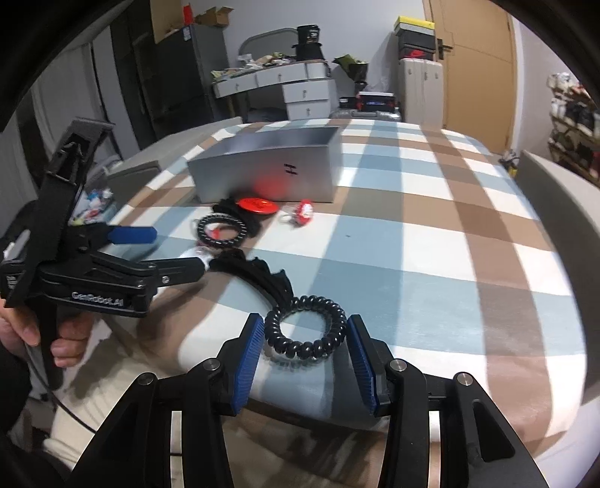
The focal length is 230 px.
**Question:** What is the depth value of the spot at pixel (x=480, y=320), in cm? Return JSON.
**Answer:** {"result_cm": 12.2}

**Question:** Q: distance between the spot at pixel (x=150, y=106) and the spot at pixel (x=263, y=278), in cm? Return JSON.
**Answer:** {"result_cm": 275.3}

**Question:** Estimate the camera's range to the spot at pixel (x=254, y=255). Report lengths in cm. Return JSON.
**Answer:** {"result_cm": 19.7}

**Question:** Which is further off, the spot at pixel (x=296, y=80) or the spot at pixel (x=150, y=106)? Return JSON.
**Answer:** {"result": "spot at pixel (x=150, y=106)"}

